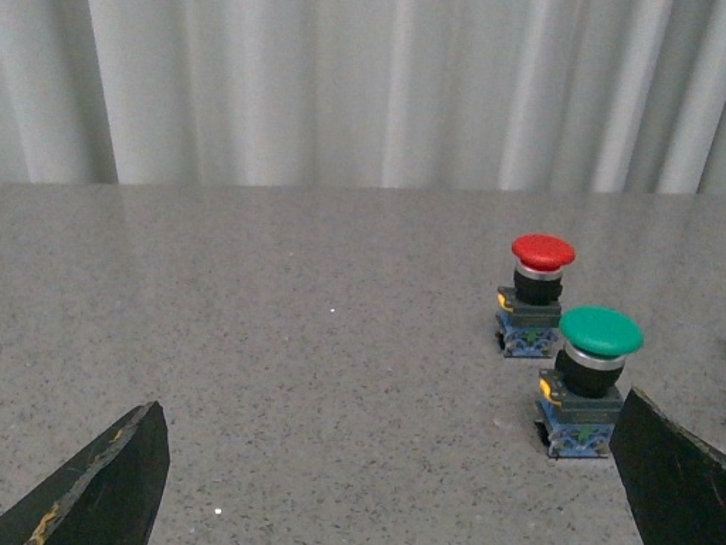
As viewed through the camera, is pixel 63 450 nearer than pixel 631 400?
No

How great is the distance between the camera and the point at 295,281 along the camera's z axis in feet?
1.534

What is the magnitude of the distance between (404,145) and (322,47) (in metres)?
0.140

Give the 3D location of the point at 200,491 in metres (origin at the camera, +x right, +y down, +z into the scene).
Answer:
(-0.079, 0.107, 0.268)

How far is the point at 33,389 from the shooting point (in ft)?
1.082

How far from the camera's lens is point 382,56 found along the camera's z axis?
61.9cm

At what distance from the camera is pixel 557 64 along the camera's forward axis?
2.091ft

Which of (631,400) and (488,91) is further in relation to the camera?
(488,91)

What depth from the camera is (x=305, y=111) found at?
2.134 ft

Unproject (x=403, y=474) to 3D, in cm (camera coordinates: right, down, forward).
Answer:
(2.0, 10.3, 28.5)

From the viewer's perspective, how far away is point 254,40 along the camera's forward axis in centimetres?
59.6

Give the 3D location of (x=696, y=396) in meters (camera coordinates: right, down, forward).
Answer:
(0.205, 0.076, 0.355)

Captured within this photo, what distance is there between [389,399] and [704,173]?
58.7 centimetres

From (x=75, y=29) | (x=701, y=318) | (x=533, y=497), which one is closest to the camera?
(x=533, y=497)

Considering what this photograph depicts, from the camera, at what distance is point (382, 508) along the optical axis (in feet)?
0.870

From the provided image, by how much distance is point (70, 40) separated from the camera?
0.610 meters

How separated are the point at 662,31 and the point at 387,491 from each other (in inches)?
22.46

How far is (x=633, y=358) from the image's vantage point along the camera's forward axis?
389mm

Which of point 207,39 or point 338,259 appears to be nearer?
point 338,259

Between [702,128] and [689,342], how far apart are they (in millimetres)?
373

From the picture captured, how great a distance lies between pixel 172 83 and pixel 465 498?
545 millimetres

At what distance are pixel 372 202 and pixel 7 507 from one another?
0.472m

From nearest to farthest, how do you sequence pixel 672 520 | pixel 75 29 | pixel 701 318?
pixel 672 520 → pixel 701 318 → pixel 75 29
